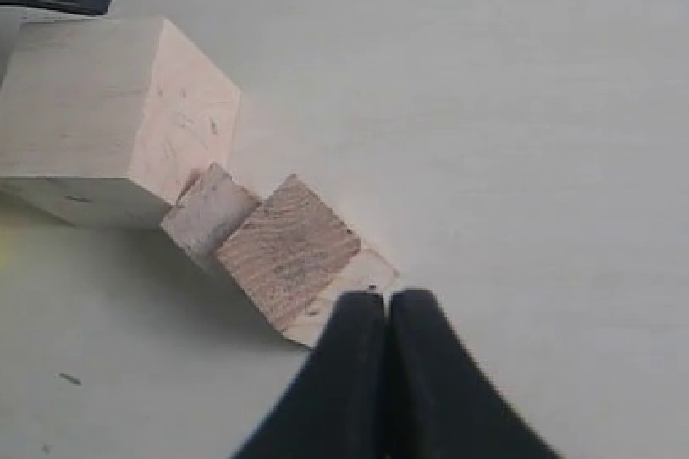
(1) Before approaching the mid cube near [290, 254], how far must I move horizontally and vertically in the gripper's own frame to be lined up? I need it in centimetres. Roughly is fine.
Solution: The alignment correction needed for the mid cube near [290, 254] in the gripper's own frame is 3 centimetres left and 10 centimetres down.
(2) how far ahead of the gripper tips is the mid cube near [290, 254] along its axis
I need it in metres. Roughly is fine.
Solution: The approach-axis offset between the TCP and the mid cube near [290, 254] is 0.20 metres.
